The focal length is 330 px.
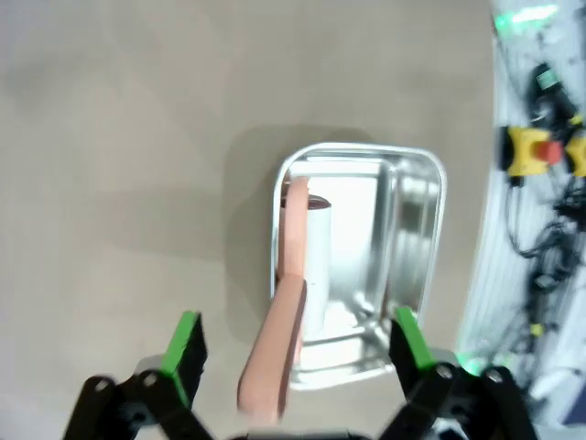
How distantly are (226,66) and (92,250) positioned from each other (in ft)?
0.571

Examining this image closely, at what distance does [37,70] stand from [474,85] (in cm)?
39.0

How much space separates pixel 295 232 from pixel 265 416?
11.4cm

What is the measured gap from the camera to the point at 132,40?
196mm

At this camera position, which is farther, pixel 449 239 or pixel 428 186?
pixel 449 239

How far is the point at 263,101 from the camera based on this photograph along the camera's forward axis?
0.235 meters

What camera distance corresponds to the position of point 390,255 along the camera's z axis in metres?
0.289

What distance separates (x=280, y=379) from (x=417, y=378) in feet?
0.195

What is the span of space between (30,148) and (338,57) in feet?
0.829

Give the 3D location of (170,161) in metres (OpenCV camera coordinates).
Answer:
(-0.089, -0.046, 0.229)

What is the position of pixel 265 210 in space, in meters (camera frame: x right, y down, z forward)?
(-0.021, -0.011, 0.258)

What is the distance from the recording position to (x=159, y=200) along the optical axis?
234 mm

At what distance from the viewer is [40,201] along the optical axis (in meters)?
0.207

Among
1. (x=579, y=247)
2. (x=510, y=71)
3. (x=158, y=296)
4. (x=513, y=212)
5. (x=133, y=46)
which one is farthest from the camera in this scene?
(x=579, y=247)

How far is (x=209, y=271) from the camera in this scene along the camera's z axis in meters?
0.259

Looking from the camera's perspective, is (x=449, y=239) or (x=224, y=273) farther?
(x=449, y=239)

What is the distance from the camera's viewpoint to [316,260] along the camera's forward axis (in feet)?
0.750

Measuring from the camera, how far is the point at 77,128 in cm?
20.3

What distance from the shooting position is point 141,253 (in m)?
0.240

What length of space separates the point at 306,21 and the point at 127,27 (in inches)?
5.36

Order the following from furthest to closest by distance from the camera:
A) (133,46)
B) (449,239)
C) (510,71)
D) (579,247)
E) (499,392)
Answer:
(579,247) → (510,71) → (449,239) → (133,46) → (499,392)

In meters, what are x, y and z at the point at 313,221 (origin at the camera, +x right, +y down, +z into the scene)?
(0.014, -0.002, 0.222)
